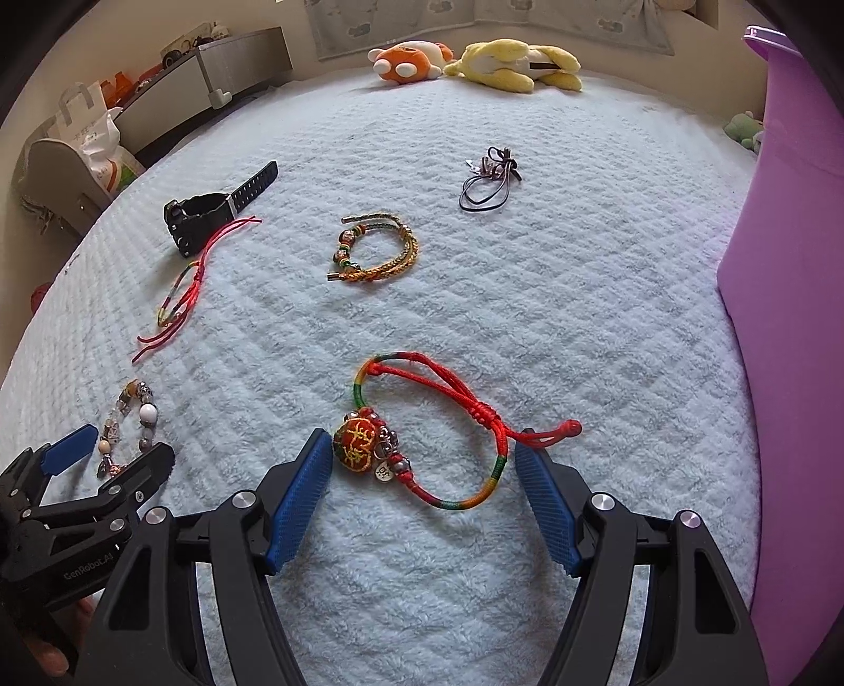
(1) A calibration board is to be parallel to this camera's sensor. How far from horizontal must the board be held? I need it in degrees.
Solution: 34
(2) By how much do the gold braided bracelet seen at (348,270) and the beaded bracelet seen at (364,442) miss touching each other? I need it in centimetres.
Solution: 4.8
